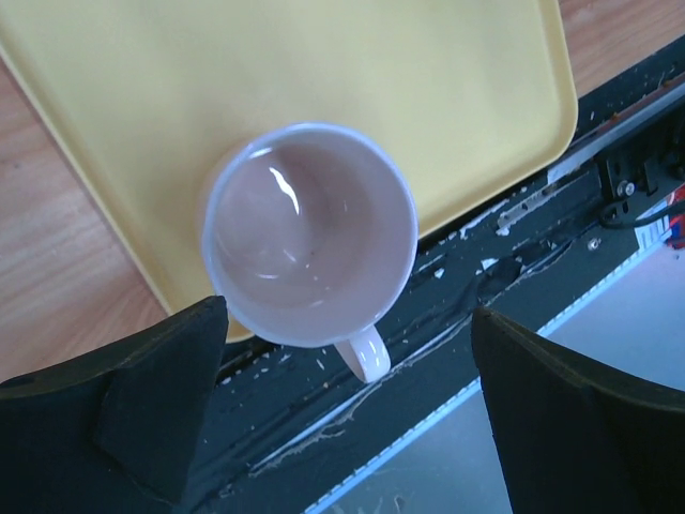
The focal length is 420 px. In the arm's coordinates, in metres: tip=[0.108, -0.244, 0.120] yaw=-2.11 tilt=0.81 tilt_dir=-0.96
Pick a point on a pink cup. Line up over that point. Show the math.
Pink cup: pixel (310, 225)
Where the gripper would land: (280, 267)
Error right in the picture ≈ 0.017 m
Error up in the picture ≈ 0.024 m
Picture right, in the arm's axes = (cos(yaw), sin(yaw)) = (cos(-2.11), sin(-2.11)) = (-0.513, -0.858)
Picture up, in the arm's axes = (-sin(yaw), cos(yaw)) = (0.858, -0.513)
Move = error right × picture right + error up × picture up = 0.017 × (-0.513, -0.858) + 0.024 × (0.858, -0.513) = (0.012, -0.027) m
New position = tip + move = (0.108, -0.244) + (0.012, -0.027) = (0.120, -0.271) m
Length of the move = √(0.012² + (-0.027)²) = 0.030 m
Lined up to begin with (within 0.02 m)? 0.030 ≥ 0.02, so no
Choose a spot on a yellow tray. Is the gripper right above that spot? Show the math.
Yellow tray: pixel (143, 88)
Where the gripper would land: (280, 267)
Error right in the picture ≈ -0.067 m
Error up in the picture ≈ 0.091 m
Picture right, in the arm's axes = (cos(yaw), sin(yaw)) = (cos(-2.11), sin(-2.11)) = (-0.513, -0.858)
Picture up, in the arm's axes = (-sin(yaw), cos(yaw)) = (0.858, -0.513)
Move = error right × picture right + error up × picture up = -0.067 × (-0.513, -0.858) + 0.091 × (0.858, -0.513) = (0.112, 0.011) m
New position = tip + move = (0.108, -0.244) + (0.112, 0.011) = (0.220, -0.233) m
Length of the move = √(0.112² + 0.011²) = 0.113 m
Lined up (within 0.02 m)? 0.113 ≥ 0.02, so no
